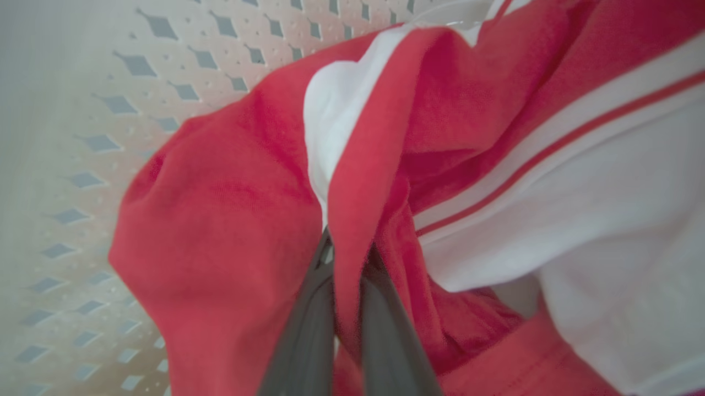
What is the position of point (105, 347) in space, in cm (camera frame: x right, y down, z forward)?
(-10.8, 7.0, 11.3)

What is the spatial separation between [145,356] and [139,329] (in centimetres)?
1.4

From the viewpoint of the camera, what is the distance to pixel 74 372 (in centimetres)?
10.2

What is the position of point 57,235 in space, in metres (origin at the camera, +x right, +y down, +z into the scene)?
(-0.102, 0.016, 0.088)

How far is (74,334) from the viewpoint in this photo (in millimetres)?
102

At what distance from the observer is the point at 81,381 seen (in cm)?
10.3

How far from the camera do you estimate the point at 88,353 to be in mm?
107

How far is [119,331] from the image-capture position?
11.8 centimetres

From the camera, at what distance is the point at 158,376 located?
0.13 meters

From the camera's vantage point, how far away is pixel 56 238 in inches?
3.48

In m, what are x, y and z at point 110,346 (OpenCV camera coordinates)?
(-0.107, 0.071, 0.115)

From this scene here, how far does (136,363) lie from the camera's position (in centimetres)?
12.3

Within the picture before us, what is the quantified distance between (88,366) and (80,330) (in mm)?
17

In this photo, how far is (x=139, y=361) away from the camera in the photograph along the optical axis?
4.90 inches
